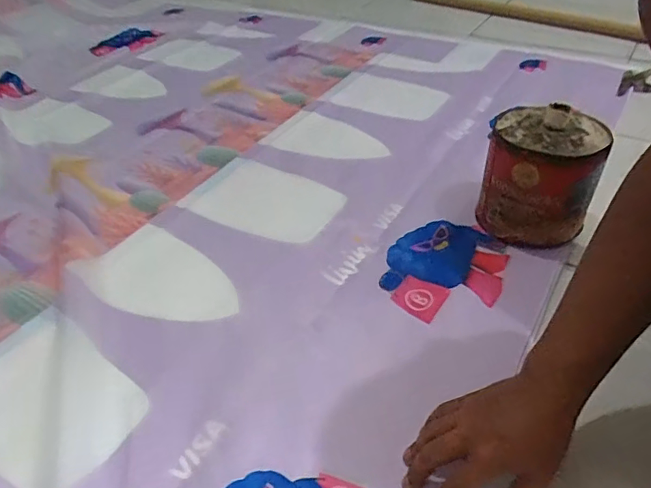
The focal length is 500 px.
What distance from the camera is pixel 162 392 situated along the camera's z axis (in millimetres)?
549

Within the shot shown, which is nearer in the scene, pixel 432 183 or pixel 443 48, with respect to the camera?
pixel 432 183

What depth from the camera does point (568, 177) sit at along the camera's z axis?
0.65m

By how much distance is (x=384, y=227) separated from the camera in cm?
76.4

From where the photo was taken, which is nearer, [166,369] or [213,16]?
[166,369]

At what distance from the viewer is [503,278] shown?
2.203 ft

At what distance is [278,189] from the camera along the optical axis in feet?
2.82

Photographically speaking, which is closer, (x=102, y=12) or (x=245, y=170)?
(x=245, y=170)

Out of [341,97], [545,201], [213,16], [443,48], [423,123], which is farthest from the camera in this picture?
[213,16]

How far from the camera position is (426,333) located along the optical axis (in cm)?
60.8

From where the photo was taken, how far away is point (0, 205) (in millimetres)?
875

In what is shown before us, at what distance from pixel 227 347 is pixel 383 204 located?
0.35 metres

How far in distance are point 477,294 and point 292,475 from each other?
0.32 m

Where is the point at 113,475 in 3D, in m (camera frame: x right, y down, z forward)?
(-0.208, 0.228, 0.493)

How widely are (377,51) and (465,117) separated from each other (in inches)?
16.48

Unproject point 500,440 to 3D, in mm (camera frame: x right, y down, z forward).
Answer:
(149, 167, 428)

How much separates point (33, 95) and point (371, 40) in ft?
2.75

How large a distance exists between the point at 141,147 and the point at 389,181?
0.46m

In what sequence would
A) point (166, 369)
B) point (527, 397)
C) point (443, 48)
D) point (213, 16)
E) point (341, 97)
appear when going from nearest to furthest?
point (527, 397), point (166, 369), point (341, 97), point (443, 48), point (213, 16)

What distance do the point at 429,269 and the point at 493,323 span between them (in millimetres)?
116

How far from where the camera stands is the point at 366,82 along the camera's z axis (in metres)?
1.19

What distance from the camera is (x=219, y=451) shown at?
50.9 cm

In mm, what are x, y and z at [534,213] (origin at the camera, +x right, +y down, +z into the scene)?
(283, -41, 680)
